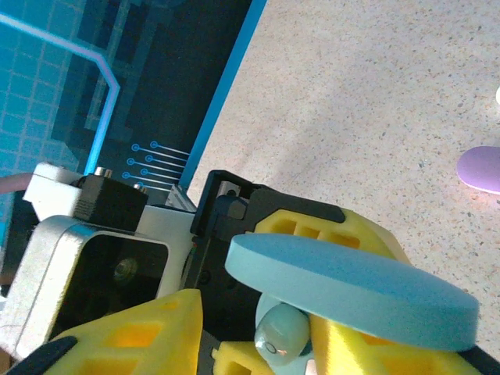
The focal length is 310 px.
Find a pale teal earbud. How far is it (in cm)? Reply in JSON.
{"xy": [282, 333], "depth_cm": 9.1}
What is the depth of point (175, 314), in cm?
7.3
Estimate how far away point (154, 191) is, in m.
0.791
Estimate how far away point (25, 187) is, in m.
0.123
